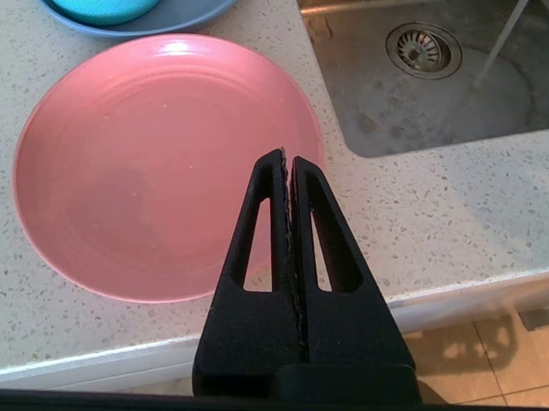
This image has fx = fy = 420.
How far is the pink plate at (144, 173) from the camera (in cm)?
29.4
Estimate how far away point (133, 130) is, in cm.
31.3
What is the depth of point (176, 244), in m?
0.276
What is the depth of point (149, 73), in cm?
32.7
